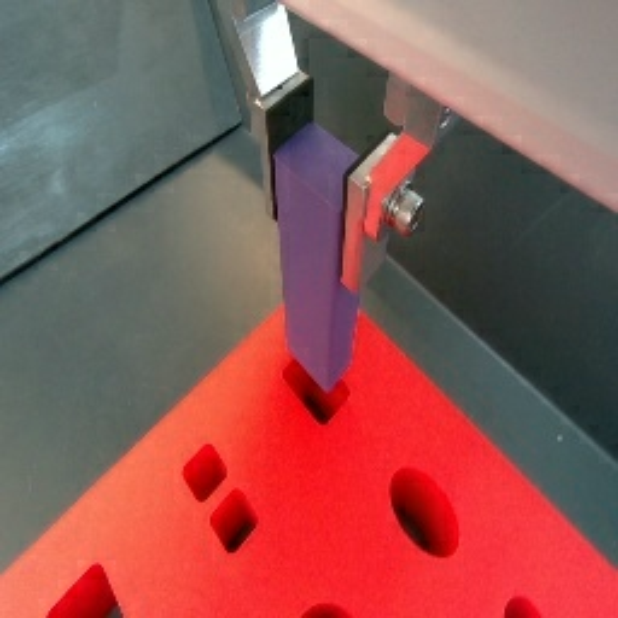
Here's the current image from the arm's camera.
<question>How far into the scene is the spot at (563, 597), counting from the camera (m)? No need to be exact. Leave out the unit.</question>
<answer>0.17</answer>
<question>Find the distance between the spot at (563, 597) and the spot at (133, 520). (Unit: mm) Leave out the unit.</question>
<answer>200</answer>
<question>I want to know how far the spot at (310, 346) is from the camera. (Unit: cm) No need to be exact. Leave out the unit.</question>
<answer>19</answer>
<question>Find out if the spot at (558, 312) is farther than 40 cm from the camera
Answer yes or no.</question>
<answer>No</answer>
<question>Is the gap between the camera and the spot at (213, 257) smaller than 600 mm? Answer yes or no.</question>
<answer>Yes</answer>
